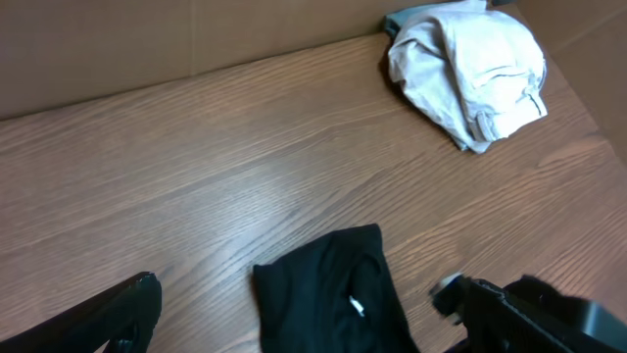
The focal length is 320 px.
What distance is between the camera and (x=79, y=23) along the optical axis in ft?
1.049

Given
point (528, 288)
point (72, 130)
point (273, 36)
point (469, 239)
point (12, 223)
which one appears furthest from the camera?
point (469, 239)

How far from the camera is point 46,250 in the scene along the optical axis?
376mm

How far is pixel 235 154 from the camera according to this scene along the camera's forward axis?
48.0 cm

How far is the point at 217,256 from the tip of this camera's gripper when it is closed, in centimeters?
36.5

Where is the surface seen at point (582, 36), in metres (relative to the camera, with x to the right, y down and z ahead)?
(0.621, -0.327, 0.732)

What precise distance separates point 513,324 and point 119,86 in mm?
517

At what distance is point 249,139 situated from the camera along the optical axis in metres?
0.494

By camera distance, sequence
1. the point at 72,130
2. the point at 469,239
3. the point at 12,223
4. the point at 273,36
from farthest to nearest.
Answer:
the point at 469,239
the point at 273,36
the point at 72,130
the point at 12,223

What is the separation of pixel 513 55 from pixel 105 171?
27.21 inches

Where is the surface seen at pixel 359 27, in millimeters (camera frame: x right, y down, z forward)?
(83, -282, 599)

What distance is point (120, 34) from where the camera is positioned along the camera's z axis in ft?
1.174

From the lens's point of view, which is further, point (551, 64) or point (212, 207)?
point (551, 64)

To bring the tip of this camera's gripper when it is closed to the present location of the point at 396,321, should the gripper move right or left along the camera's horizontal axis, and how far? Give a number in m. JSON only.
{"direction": "right", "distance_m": 0.120}

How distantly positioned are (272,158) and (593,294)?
649mm

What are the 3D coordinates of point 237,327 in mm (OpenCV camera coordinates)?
(-100, 194, 408)

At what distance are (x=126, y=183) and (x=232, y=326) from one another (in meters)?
0.234

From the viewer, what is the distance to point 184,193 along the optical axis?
441 millimetres

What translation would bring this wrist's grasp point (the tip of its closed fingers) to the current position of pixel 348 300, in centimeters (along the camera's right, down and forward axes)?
(4.8, 14.3, 36.1)

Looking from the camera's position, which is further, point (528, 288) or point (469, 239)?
point (469, 239)

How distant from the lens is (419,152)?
1.902 feet

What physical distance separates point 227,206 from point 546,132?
2.277 ft

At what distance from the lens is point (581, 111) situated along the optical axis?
75.7 cm

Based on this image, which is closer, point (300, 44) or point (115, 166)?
point (115, 166)

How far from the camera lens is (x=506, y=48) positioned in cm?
56.7

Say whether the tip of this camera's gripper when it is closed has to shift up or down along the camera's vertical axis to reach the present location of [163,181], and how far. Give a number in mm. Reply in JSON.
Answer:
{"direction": "up", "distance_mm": 28}

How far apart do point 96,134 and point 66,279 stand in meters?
0.189
